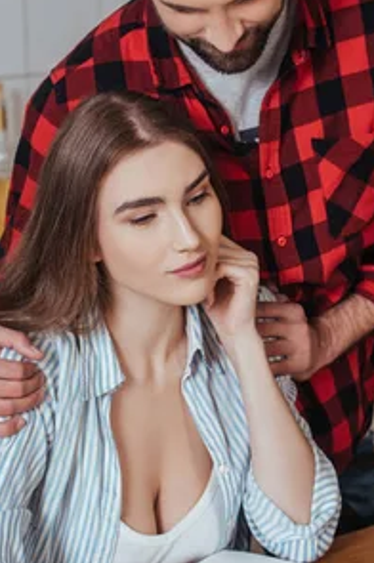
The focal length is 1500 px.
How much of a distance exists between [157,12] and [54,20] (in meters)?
1.53

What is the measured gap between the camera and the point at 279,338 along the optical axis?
1.85 meters

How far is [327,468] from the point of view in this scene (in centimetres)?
175

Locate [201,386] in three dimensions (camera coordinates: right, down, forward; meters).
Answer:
(0.02, 0.12, 1.75)

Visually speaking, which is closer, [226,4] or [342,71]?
[226,4]

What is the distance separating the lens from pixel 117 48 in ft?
6.31

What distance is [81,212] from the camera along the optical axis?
1649 millimetres

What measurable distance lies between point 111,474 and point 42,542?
103 millimetres

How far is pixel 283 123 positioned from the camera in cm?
190

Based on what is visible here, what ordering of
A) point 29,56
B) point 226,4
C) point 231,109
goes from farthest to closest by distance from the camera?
point 29,56 > point 231,109 > point 226,4

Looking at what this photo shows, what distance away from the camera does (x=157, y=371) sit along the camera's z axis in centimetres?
174

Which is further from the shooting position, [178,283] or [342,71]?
[342,71]

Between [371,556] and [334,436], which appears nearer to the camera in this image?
[371,556]

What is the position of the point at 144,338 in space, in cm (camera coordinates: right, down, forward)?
(-5, 7, 172)

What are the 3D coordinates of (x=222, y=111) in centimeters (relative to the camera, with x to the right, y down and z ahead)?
(4, -21, 189)

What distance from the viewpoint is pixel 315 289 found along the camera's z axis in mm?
1992

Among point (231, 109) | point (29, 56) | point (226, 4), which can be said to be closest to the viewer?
point (226, 4)

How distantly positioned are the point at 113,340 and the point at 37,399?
15 cm

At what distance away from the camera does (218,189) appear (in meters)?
1.78

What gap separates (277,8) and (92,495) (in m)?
0.58

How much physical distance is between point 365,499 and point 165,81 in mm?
646

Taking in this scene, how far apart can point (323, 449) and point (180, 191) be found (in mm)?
537

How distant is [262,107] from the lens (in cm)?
189
